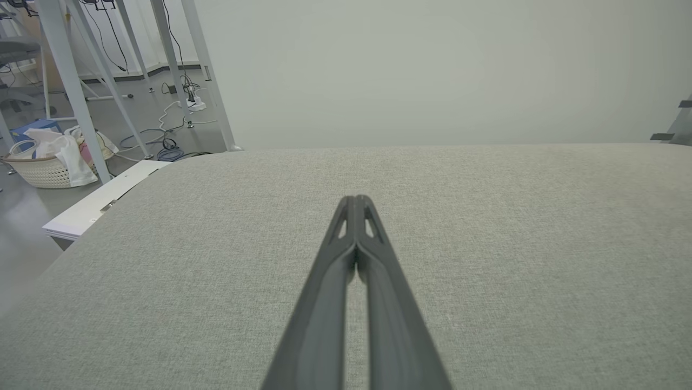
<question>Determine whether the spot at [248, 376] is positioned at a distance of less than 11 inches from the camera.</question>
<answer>Yes</answer>
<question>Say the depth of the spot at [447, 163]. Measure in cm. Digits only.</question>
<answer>40.1</answer>
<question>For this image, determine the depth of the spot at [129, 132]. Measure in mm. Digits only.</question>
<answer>1541</answer>
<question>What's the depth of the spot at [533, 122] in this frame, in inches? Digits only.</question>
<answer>25.4</answer>
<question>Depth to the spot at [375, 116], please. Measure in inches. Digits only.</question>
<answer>26.2</answer>
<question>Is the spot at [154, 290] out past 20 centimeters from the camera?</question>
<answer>Yes</answer>
